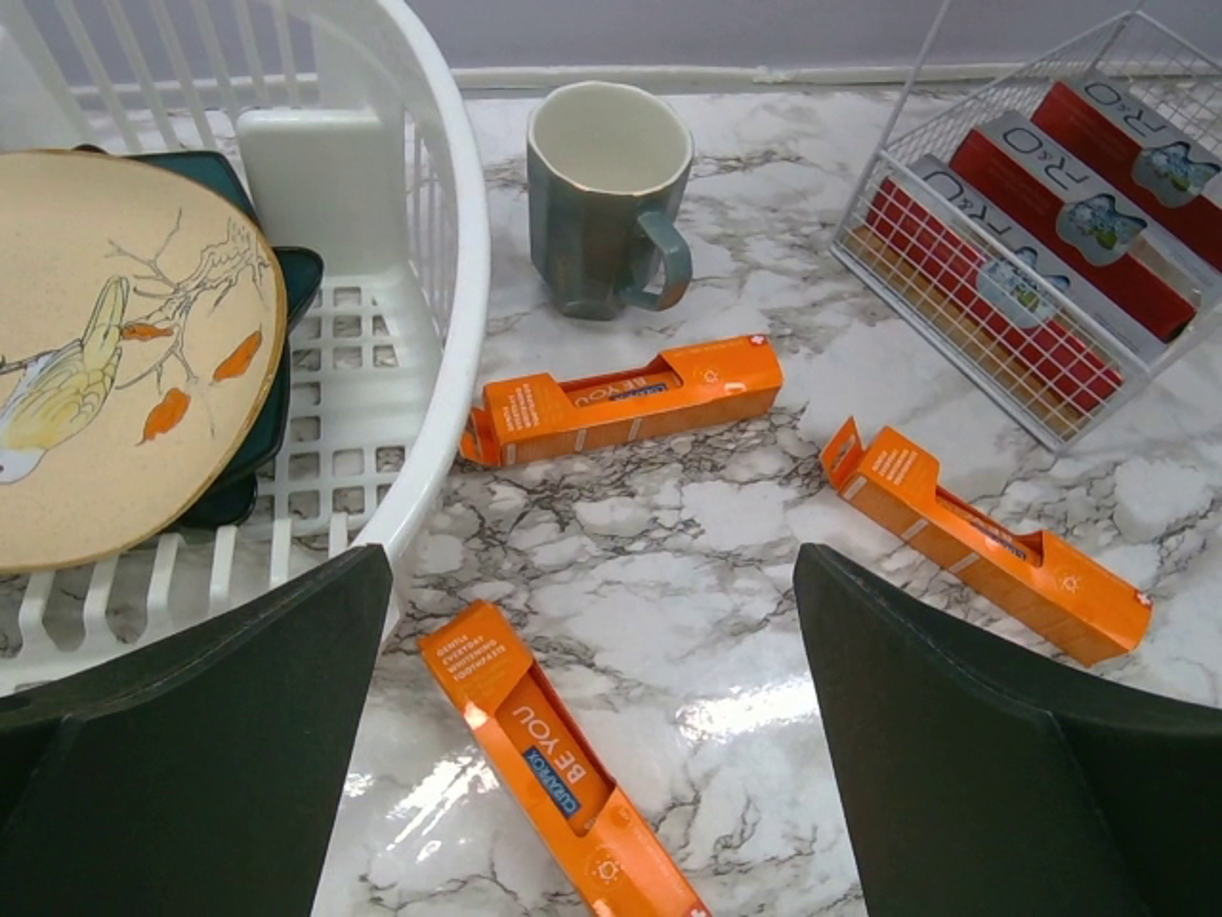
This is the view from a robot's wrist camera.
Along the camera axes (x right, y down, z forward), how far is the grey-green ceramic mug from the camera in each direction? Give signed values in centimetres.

[-0.4, -17.0, 39.7]

